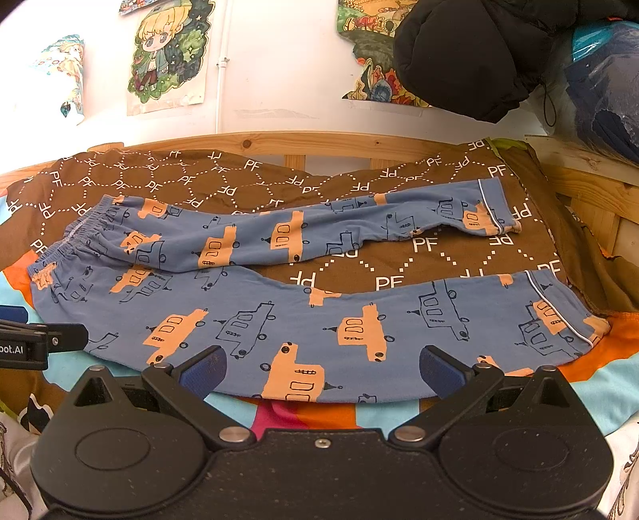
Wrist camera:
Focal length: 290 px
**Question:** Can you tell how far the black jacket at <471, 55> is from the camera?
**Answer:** 31.7 cm, roughly.

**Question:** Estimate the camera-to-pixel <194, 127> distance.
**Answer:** Approximately 63.9 cm.

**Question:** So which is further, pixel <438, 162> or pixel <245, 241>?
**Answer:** The farther one is pixel <438, 162>.

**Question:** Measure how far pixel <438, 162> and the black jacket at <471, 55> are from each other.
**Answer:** It comes to 23.3 cm.

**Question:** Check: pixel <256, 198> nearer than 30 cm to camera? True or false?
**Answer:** false

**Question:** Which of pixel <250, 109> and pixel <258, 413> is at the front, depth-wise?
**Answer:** Pixel <258, 413> is nearer.

